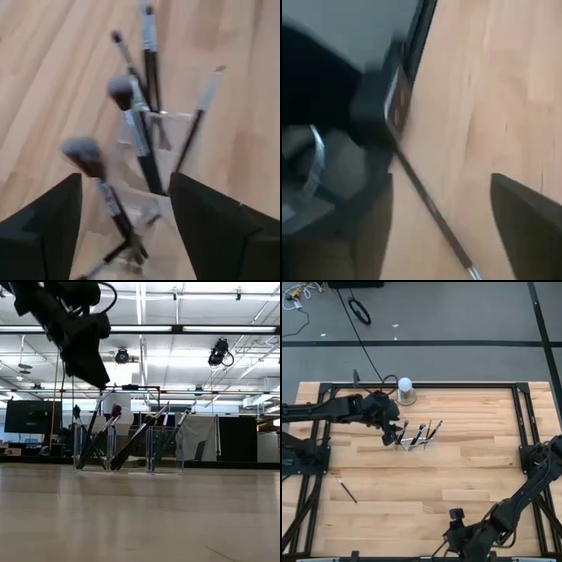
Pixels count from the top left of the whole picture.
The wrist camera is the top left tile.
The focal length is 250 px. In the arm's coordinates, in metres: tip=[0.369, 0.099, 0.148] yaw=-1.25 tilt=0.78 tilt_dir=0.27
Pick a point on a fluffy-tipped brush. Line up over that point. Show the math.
Fluffy-tipped brush: pixel (87, 159)
Where the gripper would land: (114, 215)
Offset right in the picture ≈ -0.020 m
Offset up in the picture ≈ 0.023 m
Picture right, in the arm's axes = (cos(yaw), sin(yaw)) = (cos(-1.25), sin(-1.25)) = (0.315, -0.949)
Picture up, in the arm's axes = (-sin(yaw), cos(yaw)) = (0.949, 0.315)
Move = offset right × picture right + offset up × picture up = -0.020 × (0.315, -0.949) + 0.023 × (0.949, 0.315) = (0.016, 0.026) m
Goal = tip + move = (0.369, 0.099) + (0.016, 0.026) = (0.385, 0.125) m
Distance to move = √(0.016² + 0.026²) = 0.031 m
Lined up before moving (within 0.02 m)? 0.031 ≥ 0.02, so no
